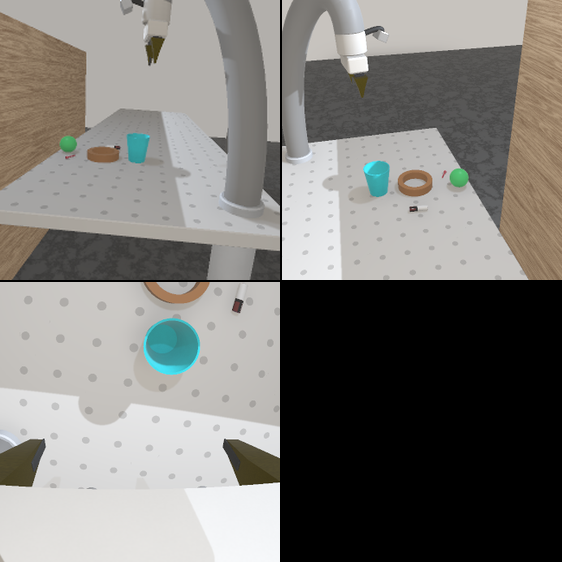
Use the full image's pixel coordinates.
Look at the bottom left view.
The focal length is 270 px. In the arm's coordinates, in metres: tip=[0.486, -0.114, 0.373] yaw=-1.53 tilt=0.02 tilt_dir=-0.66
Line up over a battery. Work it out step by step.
Battery: pixel (239, 297)
Where the gripper would land: (123, 349)
Gap right in the picture ~ 0.184 m
Gap up in the picture ~ 0.098 m
Picture right, in the arm's axes = (cos(yaw), sin(yaw)) = (cos(-1.53), sin(-1.53)) = (0.041, -0.999)
Picture up, in the arm's axes = (-sin(yaw), cos(yaw)) = (0.999, 0.041)
Move = gap right * picture right + gap up * picture up = 0.184 * (0.041, -0.999) + 0.098 * (0.999, 0.041) = (0.105, -0.180) m
Target = tip + move = (0.486, -0.114) + (0.105, -0.180) = (0.591, -0.294) m
Distance to move = sqrt(0.105**2 + (-0.180)**2) = 0.208 m
Already lined up (within 0.02 m)? 0.208 >= 0.02, so no
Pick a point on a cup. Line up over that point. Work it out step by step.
Cup: pixel (171, 346)
Where the gripper would land: (123, 349)
Gap right in the picture ~ 0.077 m
Gap up in the picture ~ 0.008 m
Picture right, in the arm's axes = (cos(yaw), sin(yaw)) = (cos(-1.53), sin(-1.53)) = (0.041, -0.999)
Picture up, in the arm's axes = (-sin(yaw), cos(yaw)) = (0.999, 0.041)
Move = gap right * picture right + gap up * picture up = 0.077 * (0.041, -0.999) + 0.008 * (0.999, 0.041) = (0.011, -0.077) m
Target = tip + move = (0.486, -0.114) + (0.011, -0.077) = (0.497, -0.191) m
Distance to move = sqrt(0.011**2 + (-0.077)**2) = 0.078 m
Already lined up (within 0.02 m)? 0.078 >= 0.02, so no
